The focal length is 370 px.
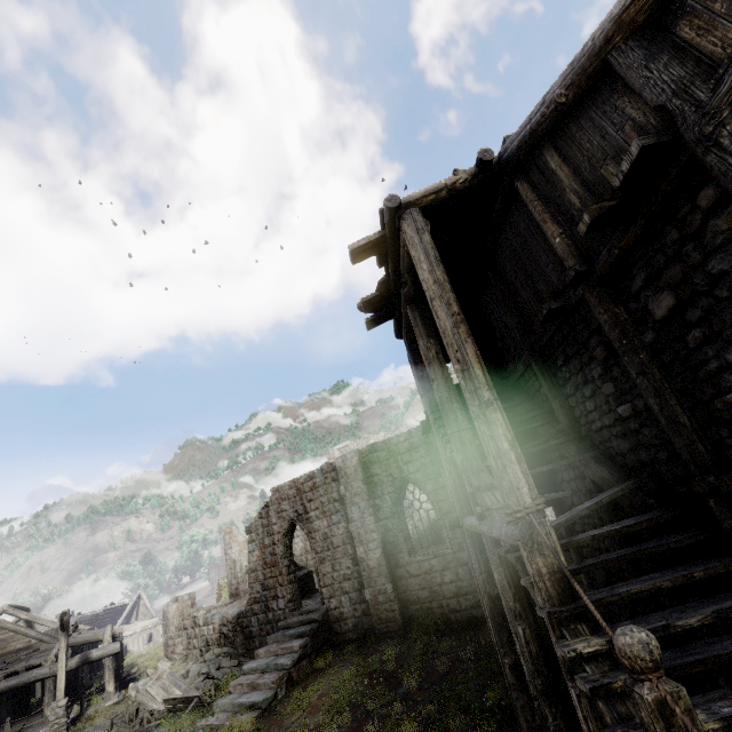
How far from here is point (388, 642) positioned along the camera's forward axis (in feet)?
46.3

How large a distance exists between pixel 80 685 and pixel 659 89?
3621 cm

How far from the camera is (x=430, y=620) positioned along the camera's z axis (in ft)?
45.9

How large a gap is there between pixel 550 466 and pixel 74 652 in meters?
30.3

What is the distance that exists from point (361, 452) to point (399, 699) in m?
8.94

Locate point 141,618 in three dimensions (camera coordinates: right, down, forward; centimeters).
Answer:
(-2617, 2937, 4262)

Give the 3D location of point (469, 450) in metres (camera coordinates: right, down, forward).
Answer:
(1.93, 1.57, 6.82)

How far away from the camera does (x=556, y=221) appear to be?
5.66 meters

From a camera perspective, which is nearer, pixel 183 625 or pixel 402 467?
pixel 402 467

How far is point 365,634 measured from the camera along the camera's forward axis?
15.3 metres

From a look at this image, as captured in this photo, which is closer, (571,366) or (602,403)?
(602,403)

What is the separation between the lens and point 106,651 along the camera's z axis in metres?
19.5

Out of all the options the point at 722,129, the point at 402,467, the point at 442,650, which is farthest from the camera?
the point at 402,467

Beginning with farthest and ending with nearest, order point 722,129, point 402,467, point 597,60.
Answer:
point 402,467 > point 597,60 > point 722,129

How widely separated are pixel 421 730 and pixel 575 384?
883cm

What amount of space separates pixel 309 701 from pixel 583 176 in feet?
52.9

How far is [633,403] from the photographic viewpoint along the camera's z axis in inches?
202

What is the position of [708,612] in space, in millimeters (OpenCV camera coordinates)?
(3206, 2307, 3426)

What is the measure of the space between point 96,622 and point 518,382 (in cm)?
5578

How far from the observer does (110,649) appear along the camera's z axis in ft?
64.3

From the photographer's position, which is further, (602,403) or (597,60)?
(602,403)

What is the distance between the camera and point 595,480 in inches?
245

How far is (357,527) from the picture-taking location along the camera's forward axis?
53.4 feet
